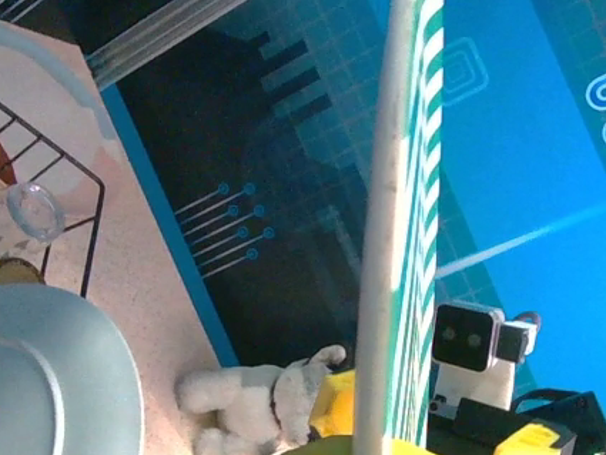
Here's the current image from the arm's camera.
How far into the scene is the spot at 365,156, counting from the camera? Tell me briefly.
Answer: Depth: 800 mm.
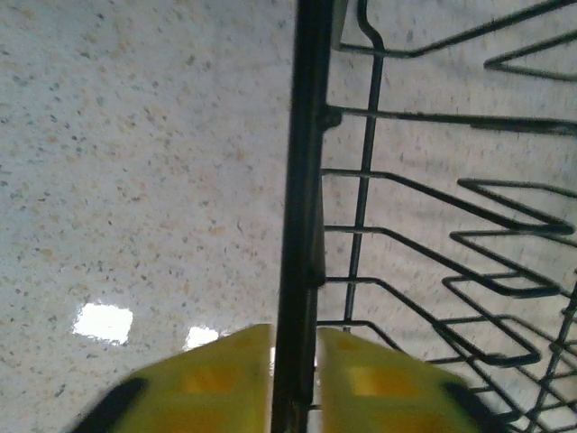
How far into the scene is the spot at 145,160, counting from the camera? Tell me briefly.
Answer: Depth: 153 mm.
